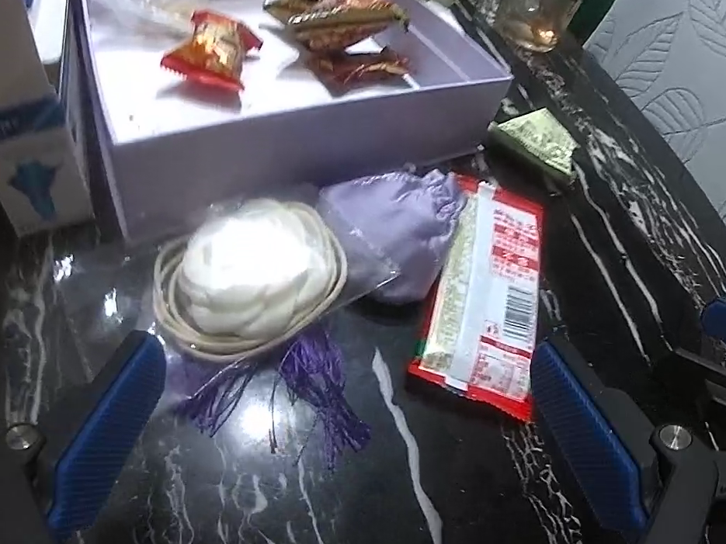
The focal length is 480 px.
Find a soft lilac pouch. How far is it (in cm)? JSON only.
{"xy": [399, 221], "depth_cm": 20.4}
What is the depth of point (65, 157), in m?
0.17
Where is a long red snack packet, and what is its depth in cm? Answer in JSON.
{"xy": [490, 298], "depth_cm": 21.2}
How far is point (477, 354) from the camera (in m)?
0.19
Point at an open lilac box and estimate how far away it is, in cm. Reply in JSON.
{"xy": [315, 135], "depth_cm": 21.3}
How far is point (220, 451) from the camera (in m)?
0.15
